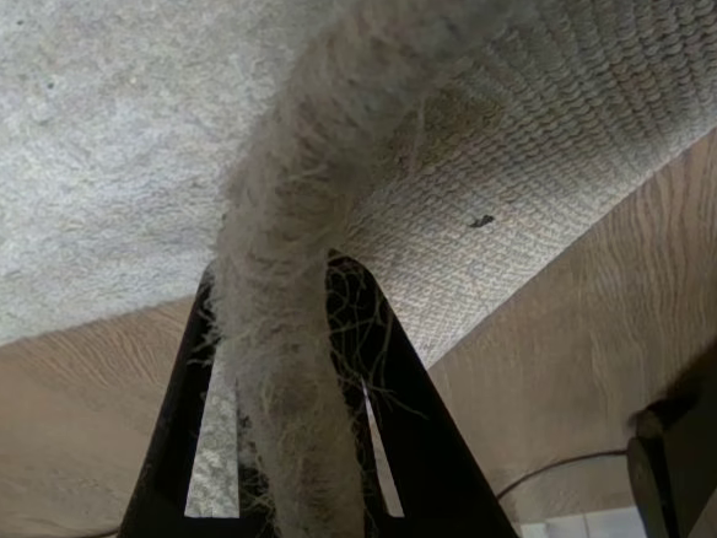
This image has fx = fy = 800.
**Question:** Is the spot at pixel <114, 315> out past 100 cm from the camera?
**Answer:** no

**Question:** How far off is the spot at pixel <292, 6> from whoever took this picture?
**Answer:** about 27.9 cm

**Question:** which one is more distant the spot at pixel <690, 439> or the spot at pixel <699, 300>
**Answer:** the spot at pixel <690, 439>

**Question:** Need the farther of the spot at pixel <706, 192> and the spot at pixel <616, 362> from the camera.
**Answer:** the spot at pixel <616, 362>

